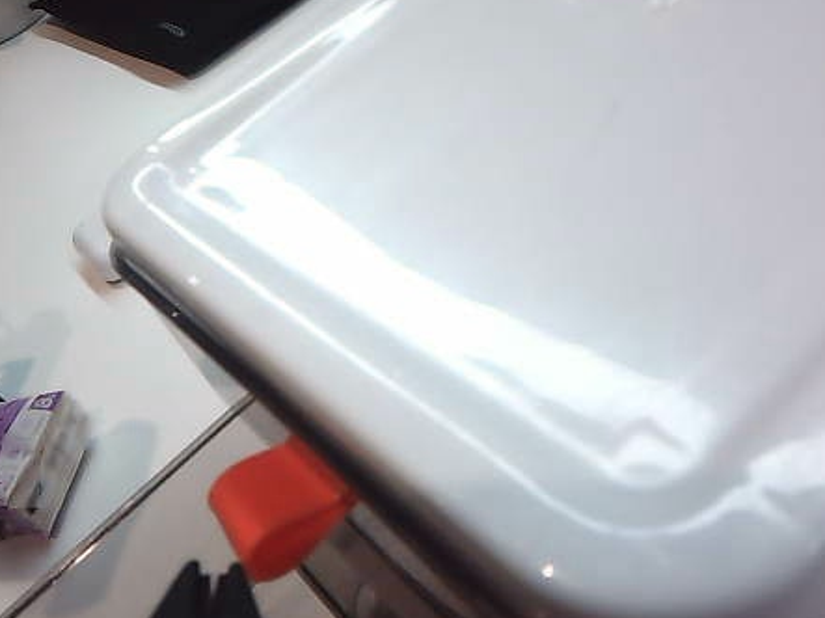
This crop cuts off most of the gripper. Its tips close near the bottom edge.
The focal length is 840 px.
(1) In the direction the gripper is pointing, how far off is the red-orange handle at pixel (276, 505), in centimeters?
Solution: About 2.5 cm.
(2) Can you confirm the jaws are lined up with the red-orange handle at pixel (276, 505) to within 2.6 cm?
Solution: Yep
